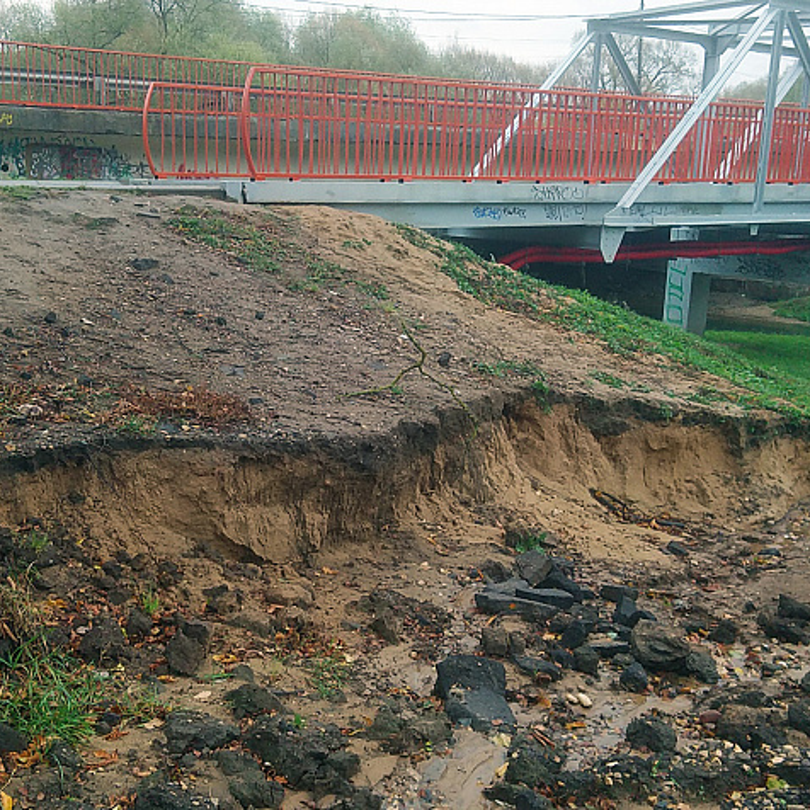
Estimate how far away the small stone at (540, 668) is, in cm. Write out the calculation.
Endpoints: (514, 661), (561, 673)
Physical size ~ 29.8 cm
Size in pixels = sqrt((561 - 514)**2 + (673 - 661)**2) = 49 px
Focal length ~ 960 px
Distance from the camera = focal length * physical size / size in pixels = 960 * 29.8 / 49 = 583.8 cm
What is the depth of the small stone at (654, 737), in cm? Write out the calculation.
Endpoints: (625, 734), (676, 735)
Physical size ~ 27.8 cm
Size in pixels = sqrt((676 - 625)**2 + (735 - 734)**2) = 51 px
Distance from the camera = focal length * physical size / size in pixels = 960 * 27.8 / 51 = 523.3 cm
